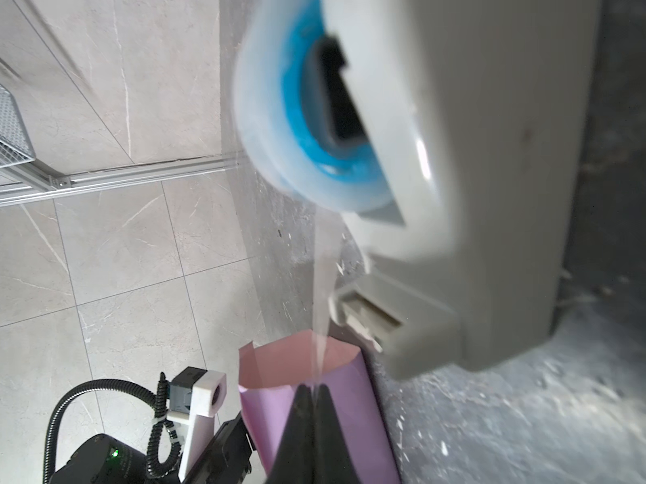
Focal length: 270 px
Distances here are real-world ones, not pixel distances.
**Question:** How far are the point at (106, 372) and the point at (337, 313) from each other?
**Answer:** Somewhere around 83.4 cm.

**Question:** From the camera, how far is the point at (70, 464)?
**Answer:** Depth: 24.1 cm.

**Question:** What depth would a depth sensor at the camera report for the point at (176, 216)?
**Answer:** 76.2 cm or so.

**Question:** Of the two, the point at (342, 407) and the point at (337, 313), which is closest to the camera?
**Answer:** The point at (337, 313) is the nearer one.

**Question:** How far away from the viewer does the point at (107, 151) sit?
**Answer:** Depth: 61.5 cm.

